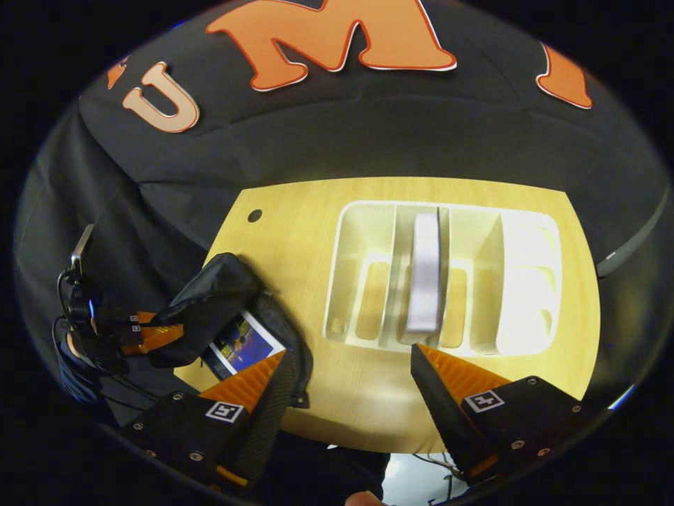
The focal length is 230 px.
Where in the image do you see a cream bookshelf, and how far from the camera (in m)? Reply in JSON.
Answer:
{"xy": [516, 281], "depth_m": 0.239}

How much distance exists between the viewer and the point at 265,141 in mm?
499

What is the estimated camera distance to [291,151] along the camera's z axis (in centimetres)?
53.5

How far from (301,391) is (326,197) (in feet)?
1.855

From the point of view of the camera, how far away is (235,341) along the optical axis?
17.16 inches

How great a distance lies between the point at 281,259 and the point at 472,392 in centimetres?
55.1

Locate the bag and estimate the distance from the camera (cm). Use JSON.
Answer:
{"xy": [221, 292], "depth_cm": 34.4}

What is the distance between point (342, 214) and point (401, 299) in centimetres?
22.0

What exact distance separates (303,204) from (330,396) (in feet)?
1.866

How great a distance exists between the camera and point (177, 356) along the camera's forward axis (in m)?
0.303

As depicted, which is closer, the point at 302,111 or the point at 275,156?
the point at 302,111

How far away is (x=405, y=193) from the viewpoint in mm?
550

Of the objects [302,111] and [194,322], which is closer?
[194,322]

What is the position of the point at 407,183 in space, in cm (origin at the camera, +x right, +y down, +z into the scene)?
(18.9, -21.4, 56.2)

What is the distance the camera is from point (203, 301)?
1.011 ft

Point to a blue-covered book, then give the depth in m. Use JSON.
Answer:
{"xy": [240, 343], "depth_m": 0.431}

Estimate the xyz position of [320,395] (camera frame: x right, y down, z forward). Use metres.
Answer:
(-0.035, 0.323, 0.370)

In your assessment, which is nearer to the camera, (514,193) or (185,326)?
(185,326)

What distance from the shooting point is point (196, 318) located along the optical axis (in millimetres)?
314

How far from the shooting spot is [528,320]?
0.698 feet
